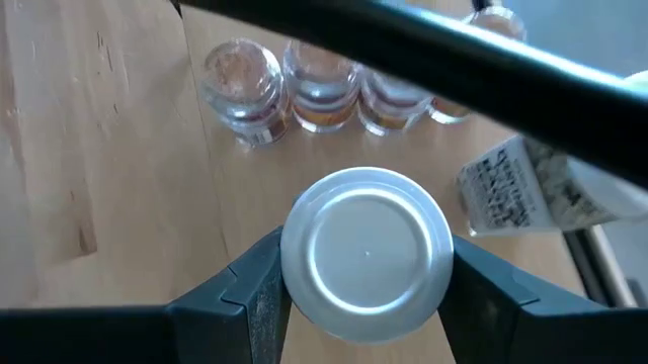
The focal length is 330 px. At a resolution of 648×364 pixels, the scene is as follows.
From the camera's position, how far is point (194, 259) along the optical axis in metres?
0.23

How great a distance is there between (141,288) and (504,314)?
242mm

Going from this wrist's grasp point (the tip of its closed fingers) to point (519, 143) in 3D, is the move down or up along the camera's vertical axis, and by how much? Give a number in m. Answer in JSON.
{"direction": "up", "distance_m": 0.034}

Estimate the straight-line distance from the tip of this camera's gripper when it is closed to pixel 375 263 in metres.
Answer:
0.03

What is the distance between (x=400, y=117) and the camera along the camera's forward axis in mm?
182

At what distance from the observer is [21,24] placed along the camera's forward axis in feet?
0.88

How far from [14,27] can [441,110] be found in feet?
1.14

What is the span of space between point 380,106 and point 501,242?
11.1 centimetres

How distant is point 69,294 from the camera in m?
0.23

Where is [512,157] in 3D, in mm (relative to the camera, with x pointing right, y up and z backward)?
(78, 10, -137)

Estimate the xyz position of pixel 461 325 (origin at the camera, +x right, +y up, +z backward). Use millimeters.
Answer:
(32, -35, -78)

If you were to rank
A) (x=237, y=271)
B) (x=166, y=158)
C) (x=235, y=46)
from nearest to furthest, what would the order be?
(x=237, y=271) → (x=235, y=46) → (x=166, y=158)

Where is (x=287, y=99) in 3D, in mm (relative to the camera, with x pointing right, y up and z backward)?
(-22, 44, -177)

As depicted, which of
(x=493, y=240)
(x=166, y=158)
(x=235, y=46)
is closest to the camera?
(x=235, y=46)

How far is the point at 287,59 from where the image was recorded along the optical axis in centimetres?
16.0

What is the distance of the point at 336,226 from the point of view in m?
0.08

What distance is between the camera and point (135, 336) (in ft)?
0.11

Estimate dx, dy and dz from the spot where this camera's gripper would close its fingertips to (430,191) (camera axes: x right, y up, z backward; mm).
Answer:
(53, 12, -93)

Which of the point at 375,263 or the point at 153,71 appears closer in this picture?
the point at 375,263

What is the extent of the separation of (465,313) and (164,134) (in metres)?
0.25

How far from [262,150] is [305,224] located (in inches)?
5.07

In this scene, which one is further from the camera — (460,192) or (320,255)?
(460,192)

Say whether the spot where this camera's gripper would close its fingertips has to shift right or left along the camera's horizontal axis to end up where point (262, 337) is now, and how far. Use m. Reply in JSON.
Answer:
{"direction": "left", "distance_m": 0.024}

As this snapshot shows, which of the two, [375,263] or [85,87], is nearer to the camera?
[375,263]

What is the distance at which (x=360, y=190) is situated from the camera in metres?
0.09

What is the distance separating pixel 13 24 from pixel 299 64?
283mm

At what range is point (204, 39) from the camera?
8.55 inches
